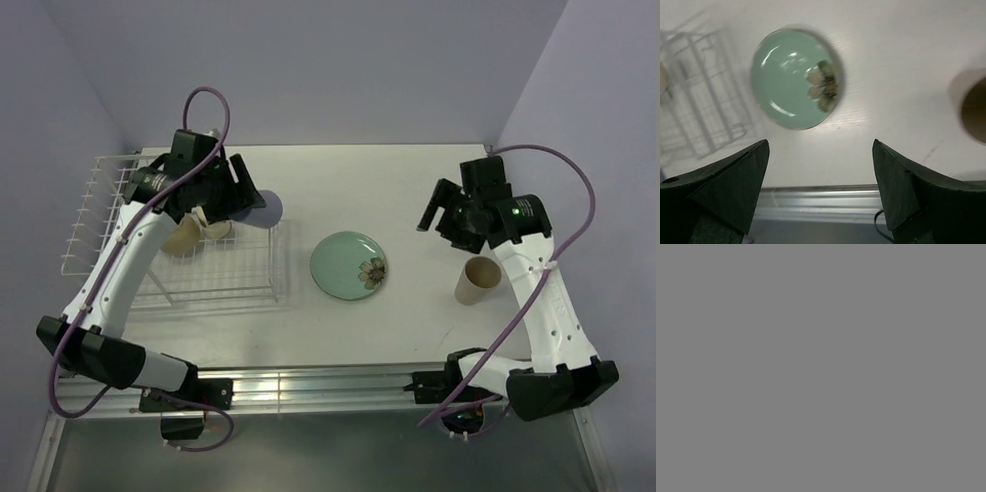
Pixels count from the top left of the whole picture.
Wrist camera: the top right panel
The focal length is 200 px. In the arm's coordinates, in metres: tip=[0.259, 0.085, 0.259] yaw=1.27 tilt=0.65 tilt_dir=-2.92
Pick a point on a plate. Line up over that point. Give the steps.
Plate: at (795, 78)
Where the gripper would land: (874, 91)
Gap right in the image ≈ -0.160 m
Gap up in the image ≈ 0.019 m
Image right, in the arm's axes = (cos(yaw), sin(yaw)) = (cos(1.27), sin(1.27)) = (0.296, 0.955)
Image up, in the arm's axes = (-sin(yaw), cos(yaw)) = (-0.955, 0.296)
Move = gap right × image right + gap up × image up = -0.160 × (0.296, 0.955) + 0.019 × (-0.955, 0.296) = (-0.066, -0.147) m
Target = tip + move = (0.259, 0.085) + (-0.066, -0.147) = (0.193, -0.062) m
Length of the move = √((-0.066)² + (-0.147)²) = 0.161 m
Already lined up (within 0.02 m)? 0.161 ≥ 0.02, so no
